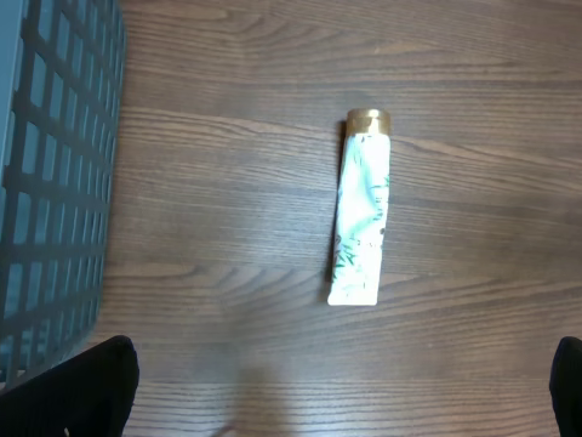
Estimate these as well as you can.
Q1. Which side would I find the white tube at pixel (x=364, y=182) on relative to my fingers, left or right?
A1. right

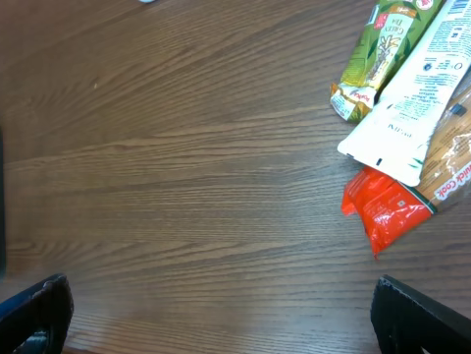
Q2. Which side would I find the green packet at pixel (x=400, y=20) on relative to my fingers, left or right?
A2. right

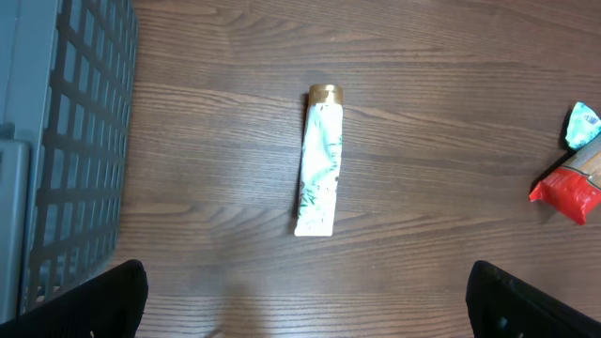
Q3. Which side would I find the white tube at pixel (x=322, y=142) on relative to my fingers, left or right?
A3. right

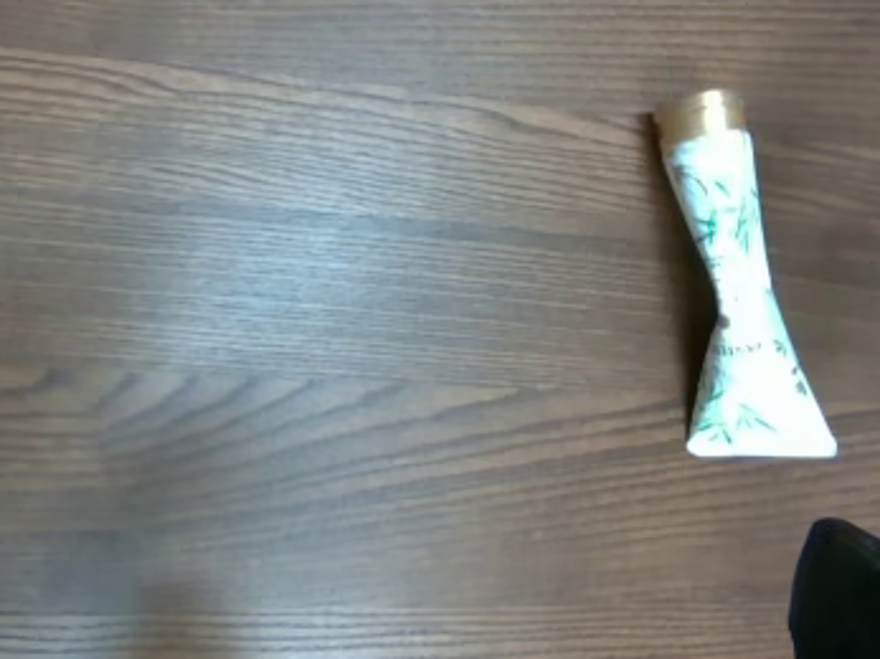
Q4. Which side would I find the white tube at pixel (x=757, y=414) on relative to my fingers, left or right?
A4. right

